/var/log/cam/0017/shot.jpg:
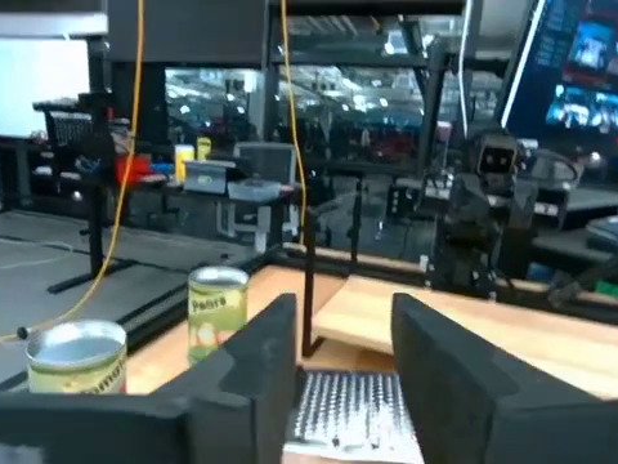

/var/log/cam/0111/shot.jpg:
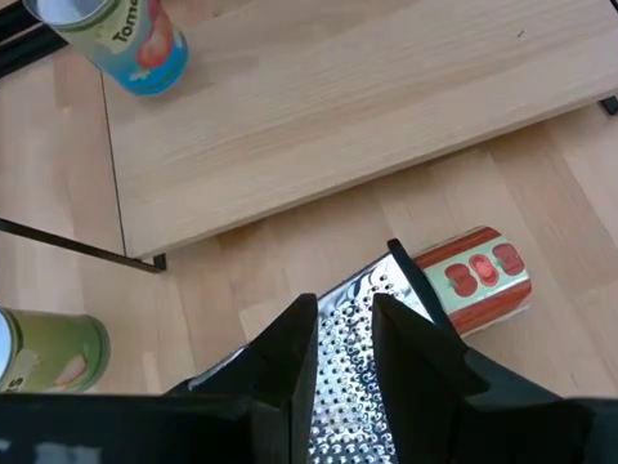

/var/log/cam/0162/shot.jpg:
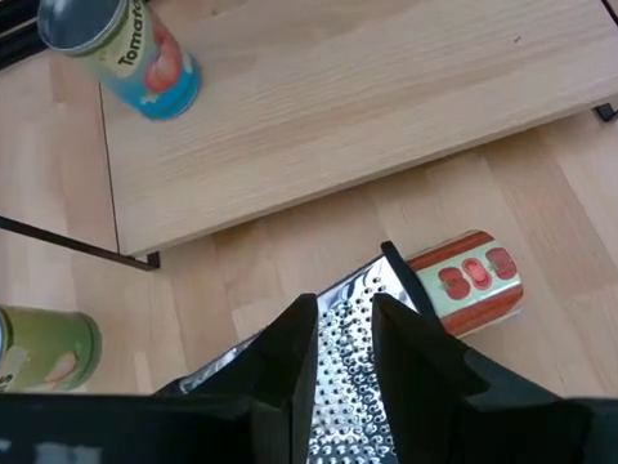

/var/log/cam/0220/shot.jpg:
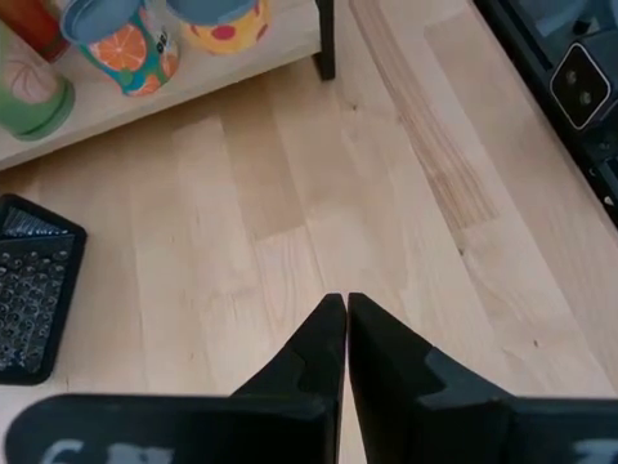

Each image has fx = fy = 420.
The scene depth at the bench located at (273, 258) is 309 millimeters.
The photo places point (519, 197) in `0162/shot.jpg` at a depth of 321 millimeters.
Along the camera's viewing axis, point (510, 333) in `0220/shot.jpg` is 256 millimeters out.
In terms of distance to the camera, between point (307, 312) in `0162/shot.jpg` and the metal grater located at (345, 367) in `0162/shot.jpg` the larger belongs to the metal grater located at (345, 367) in `0162/shot.jpg`.
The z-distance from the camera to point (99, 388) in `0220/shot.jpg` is 302 millimeters.
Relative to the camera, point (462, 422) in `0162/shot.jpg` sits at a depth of 57 millimeters.
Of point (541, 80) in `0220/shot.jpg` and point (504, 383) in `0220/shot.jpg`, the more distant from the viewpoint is point (541, 80) in `0220/shot.jpg`.
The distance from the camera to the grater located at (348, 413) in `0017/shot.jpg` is 313 millimeters.
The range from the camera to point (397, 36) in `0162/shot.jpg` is 331 millimeters.
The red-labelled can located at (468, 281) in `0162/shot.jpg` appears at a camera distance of 248 millimeters.
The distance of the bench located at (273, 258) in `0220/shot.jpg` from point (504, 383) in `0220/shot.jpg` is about 170 millimeters.
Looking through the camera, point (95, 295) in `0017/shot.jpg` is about 2660 millimeters away.
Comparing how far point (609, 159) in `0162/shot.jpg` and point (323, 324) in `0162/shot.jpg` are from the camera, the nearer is point (323, 324) in `0162/shot.jpg`.
